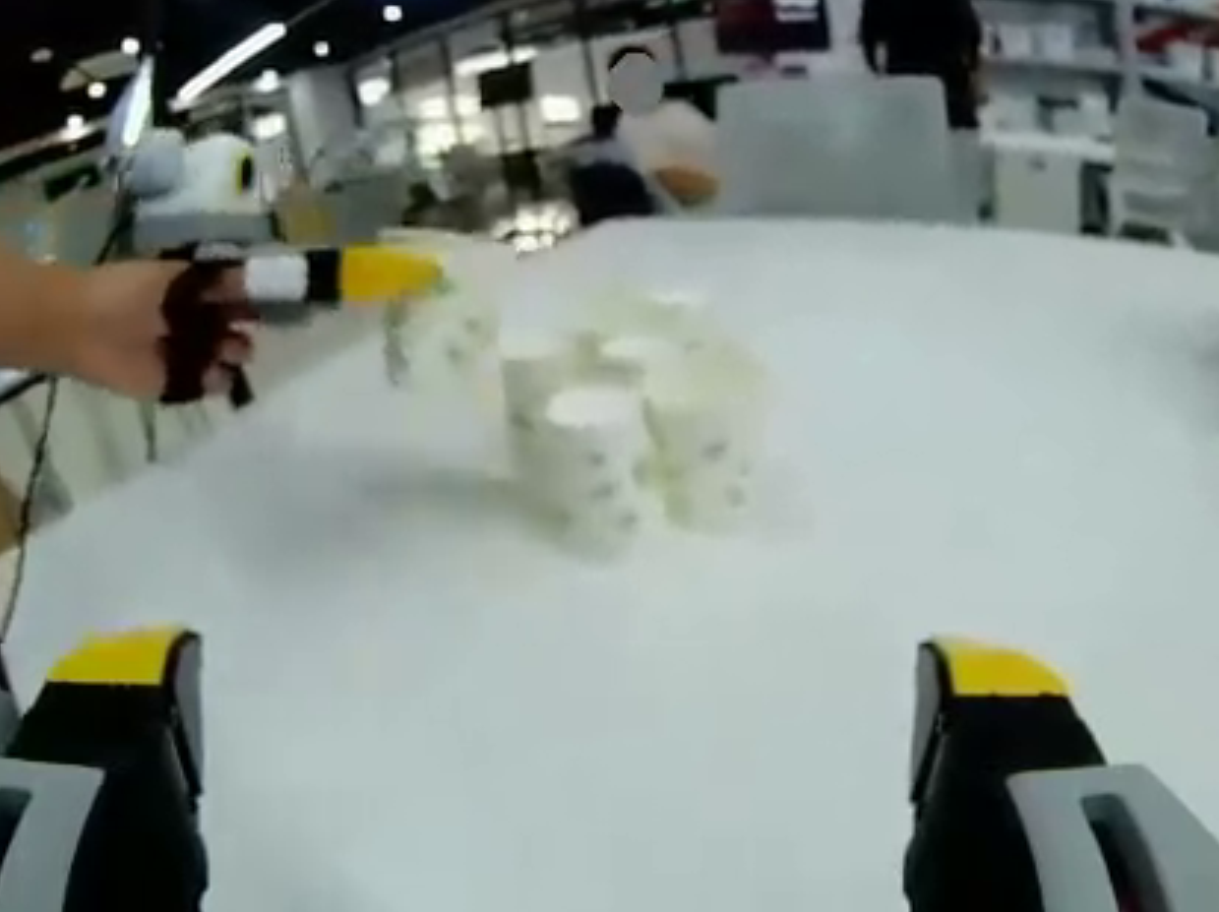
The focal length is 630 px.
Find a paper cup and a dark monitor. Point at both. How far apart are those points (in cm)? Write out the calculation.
Paper cup: pixel (588, 470), depth ≈ 31.6 cm
Dark monitor: pixel (760, 22), depth ≈ 251.9 cm
Gap in the image plane ≈ 196.0 cm
Depth gap = 251.9 − 31.6 = 220.3 cm
Total distance = √(gap in the image plane² + depth gap²) = √(196.0² + 220.3²) = 294.9 cm
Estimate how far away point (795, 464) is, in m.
0.380
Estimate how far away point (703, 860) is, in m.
0.164
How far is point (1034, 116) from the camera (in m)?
3.287
